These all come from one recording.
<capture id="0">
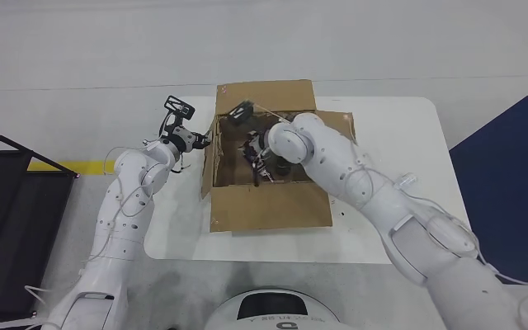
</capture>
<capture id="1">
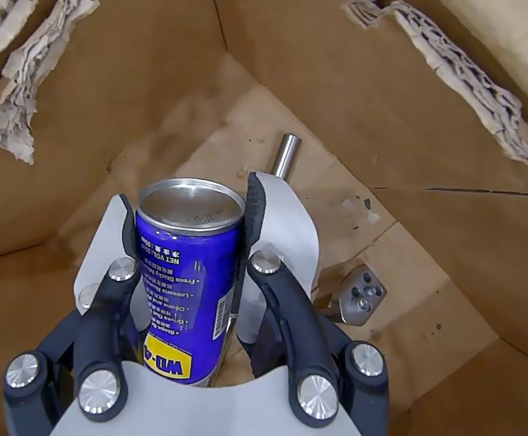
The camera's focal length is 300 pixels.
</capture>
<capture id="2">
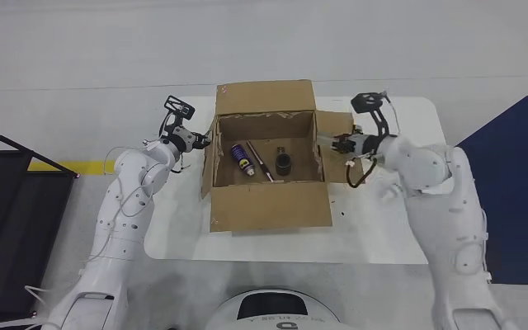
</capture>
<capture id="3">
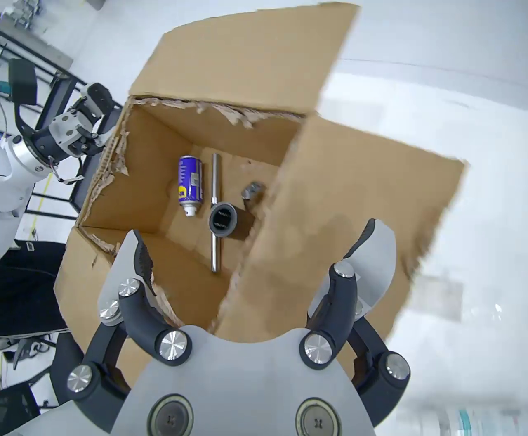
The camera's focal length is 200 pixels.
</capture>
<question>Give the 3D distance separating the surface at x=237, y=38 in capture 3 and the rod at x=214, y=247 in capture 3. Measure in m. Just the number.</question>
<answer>0.304</answer>
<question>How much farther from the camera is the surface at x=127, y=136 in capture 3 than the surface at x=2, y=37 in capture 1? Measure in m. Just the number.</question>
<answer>0.244</answer>
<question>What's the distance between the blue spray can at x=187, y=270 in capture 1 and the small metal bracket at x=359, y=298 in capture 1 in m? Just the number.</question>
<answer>0.147</answer>
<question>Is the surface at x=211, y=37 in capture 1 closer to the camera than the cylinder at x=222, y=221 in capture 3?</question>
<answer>yes</answer>
